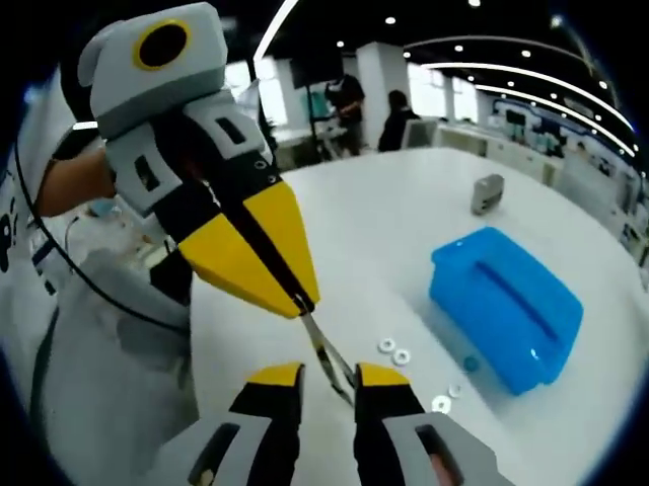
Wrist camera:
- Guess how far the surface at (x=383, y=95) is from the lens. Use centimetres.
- 264.9 centimetres.
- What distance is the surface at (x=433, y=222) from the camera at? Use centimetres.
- 33.0 centimetres.
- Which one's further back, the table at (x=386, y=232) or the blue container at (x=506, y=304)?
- The table.
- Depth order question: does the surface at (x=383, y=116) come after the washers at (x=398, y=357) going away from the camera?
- Yes.
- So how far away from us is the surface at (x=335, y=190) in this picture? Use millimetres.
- 479 millimetres.
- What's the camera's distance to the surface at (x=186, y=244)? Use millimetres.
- 60 millimetres.
